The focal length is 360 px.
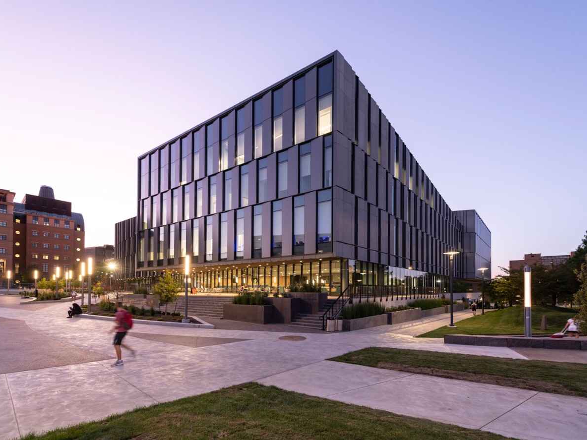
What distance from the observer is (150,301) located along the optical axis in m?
25.5

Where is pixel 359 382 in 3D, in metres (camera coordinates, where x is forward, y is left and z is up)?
(8.85, -1.65, -4.05)

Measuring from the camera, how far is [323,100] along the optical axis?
30040 mm

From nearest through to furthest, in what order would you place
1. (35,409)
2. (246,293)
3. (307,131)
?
(35,409)
(246,293)
(307,131)

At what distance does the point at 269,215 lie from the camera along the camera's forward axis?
110ft

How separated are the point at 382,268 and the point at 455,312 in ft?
48.7

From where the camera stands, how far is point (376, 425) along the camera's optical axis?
5739 mm

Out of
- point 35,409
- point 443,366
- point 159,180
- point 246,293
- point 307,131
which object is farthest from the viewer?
point 159,180

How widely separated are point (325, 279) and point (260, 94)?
19.7 meters

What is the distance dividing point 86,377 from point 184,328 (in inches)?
434

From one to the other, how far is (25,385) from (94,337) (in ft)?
28.5

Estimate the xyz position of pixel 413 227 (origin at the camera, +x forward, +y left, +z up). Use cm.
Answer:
(4761, -1605, -97)

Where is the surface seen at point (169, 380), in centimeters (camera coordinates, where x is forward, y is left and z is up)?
(881, 307, -398)

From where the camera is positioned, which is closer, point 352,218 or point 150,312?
point 150,312

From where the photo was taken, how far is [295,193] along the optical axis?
1234 inches

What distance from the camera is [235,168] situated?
37904mm

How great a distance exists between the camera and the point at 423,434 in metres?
5.41

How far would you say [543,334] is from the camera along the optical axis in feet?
56.3

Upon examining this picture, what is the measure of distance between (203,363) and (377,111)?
32.7m

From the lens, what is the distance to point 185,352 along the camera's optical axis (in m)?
12.7

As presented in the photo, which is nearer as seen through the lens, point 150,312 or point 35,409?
point 35,409

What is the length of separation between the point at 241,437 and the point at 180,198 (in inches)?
1691

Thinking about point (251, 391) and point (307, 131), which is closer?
point (251, 391)
